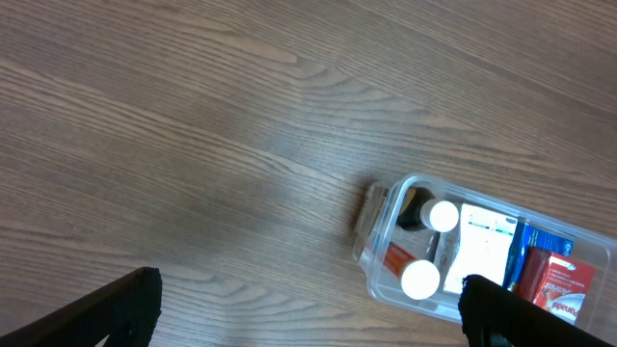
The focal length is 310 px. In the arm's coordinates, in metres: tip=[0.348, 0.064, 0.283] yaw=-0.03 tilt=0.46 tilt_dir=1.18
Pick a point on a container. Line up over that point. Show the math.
Container: pixel (378, 230)
Going straight down, the gripper lands at: (267, 195)
Error right in the image ≈ 0.107 m
Error up in the image ≈ -0.028 m
Image right, in the arm's axes = (cos(yaw), sin(yaw)) = (cos(-0.03), sin(-0.03)) = (1.000, -0.030)
Image up, in the arm's axes = (-sin(yaw), cos(yaw)) = (0.030, 1.000)
Move = error right × image right + error up × image up = 0.107 × (1.000, -0.030) + (-0.028) × (0.030, 1.000) = (0.106, -0.031) m
Goal = tip + move = (0.348, 0.064) + (0.106, -0.031) = (0.454, 0.033) m
Distance to move = √(0.106² + (-0.031)²) = 0.110 m
Lined up before the move (within 0.02 m)? 0.110 ≥ 0.02, so no
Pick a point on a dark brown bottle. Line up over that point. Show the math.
Dark brown bottle: pixel (418, 194)
Going straight down, the gripper lands at: (267, 195)
Error right in the image ≈ 0.159 m
Error up in the image ≈ 0.007 m
Image right, in the arm's axes = (cos(yaw), sin(yaw)) = (cos(-0.03), sin(-0.03)) = (1.000, -0.030)
Image up, in the arm's axes = (-sin(yaw), cos(yaw)) = (0.030, 1.000)
Move = error right × image right + error up × image up = 0.159 × (1.000, -0.030) + 0.007 × (0.030, 1.000) = (0.159, 0.002) m
Goal = tip + move = (0.348, 0.064) + (0.159, 0.002) = (0.507, 0.066) m
Distance to move = √(0.159² + 0.002²) = 0.159 m
Lined up before the move (within 0.02 m)? 0.159 ≥ 0.02, so no
